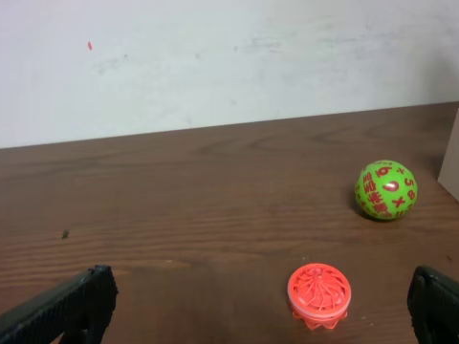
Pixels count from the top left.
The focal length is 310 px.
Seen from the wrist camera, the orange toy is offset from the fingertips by 5.3 cm right.
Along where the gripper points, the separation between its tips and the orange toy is 12.1 cm.
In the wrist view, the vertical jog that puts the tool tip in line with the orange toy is 12.8 cm down.
